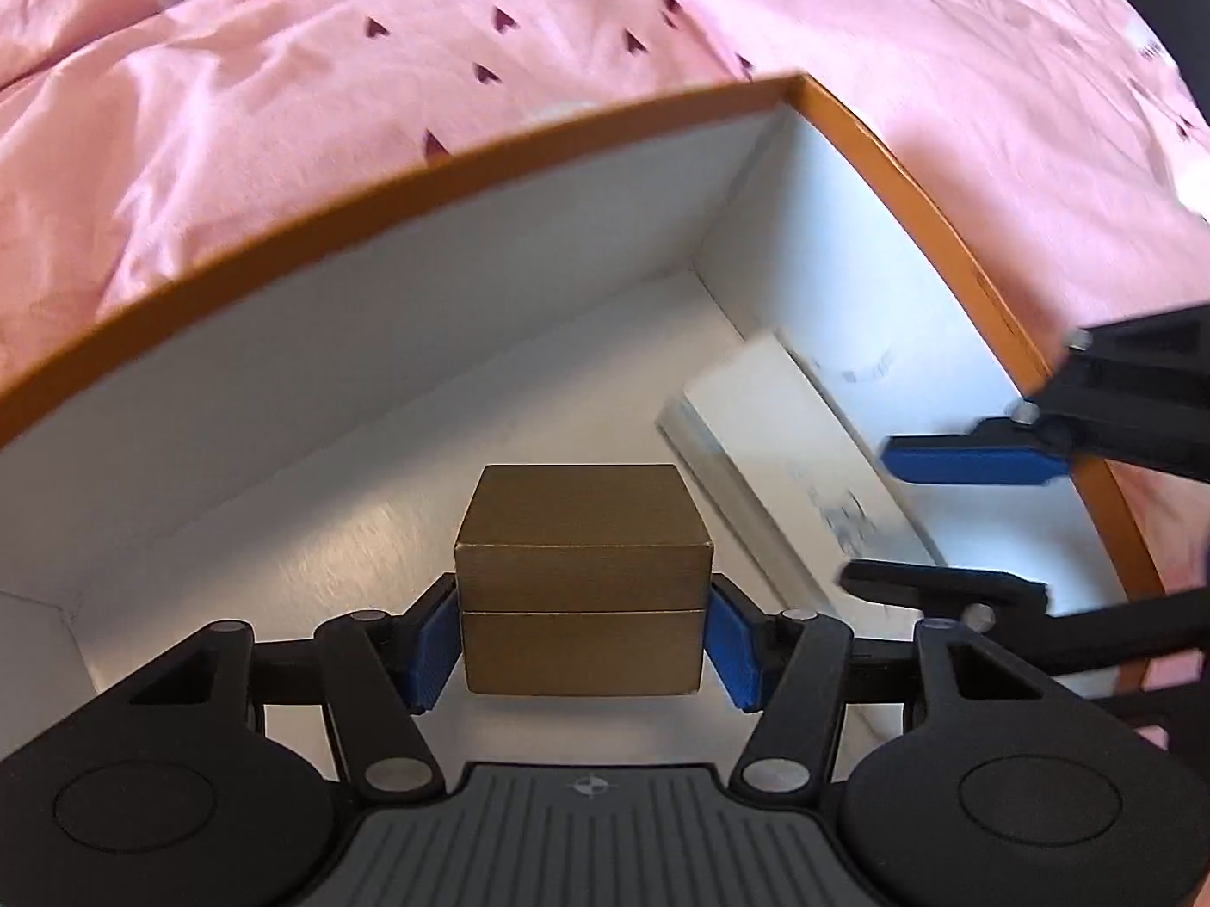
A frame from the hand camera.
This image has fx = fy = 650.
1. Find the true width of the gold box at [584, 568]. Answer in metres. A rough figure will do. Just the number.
0.05
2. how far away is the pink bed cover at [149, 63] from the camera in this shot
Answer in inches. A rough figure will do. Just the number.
9
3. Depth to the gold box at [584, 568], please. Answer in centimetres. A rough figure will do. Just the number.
13
